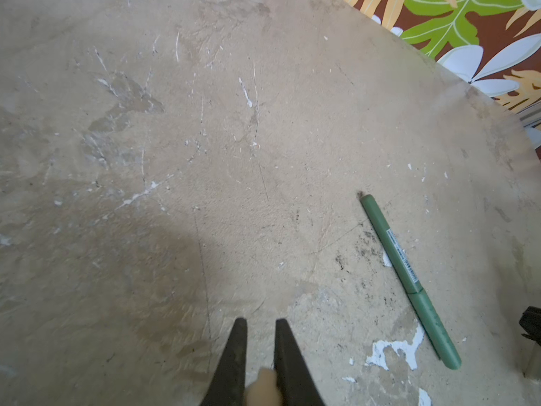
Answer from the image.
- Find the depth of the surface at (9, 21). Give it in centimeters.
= 12.0
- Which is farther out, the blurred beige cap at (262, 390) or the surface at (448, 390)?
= surface at (448, 390)
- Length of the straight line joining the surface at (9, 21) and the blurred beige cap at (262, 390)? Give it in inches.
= 8.1
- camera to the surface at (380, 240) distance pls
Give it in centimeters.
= 20.5
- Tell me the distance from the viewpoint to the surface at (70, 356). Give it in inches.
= 3.7
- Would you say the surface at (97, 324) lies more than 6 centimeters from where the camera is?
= Yes
